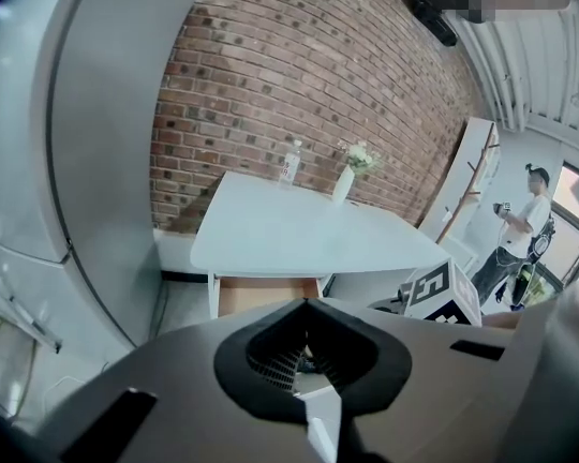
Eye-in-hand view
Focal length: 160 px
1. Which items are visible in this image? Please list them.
Table, open drawer, bottle, vase of flowers, brick wall, person, patterned cube, gripper.
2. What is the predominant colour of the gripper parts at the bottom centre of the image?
The gripper parts are predominantly black.
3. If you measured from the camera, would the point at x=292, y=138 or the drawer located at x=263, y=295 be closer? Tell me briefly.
The drawer located at x=263, y=295 is nearer the lens.
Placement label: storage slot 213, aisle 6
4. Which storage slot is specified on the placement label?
Slot 213.
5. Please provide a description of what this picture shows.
The picture shows a wide-angle indoor view of a white table with an open drawer, a bottle and a vase of flowers on top, a brick wall behind it, and a person standing at the right.
